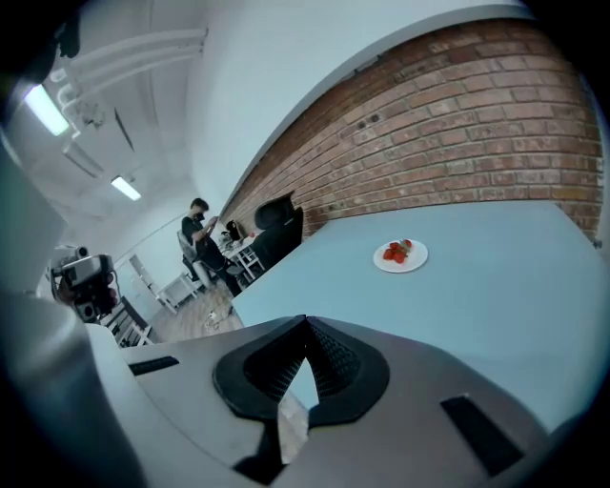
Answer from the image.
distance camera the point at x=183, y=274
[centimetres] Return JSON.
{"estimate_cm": 303.6}
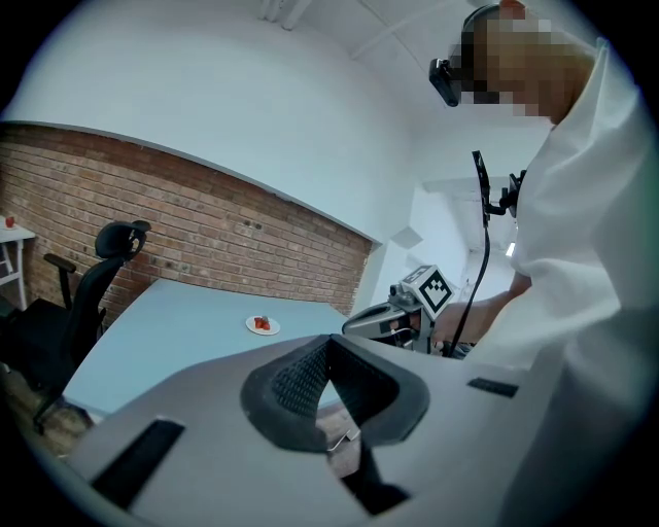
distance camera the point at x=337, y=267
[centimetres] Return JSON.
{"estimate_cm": 134.9}
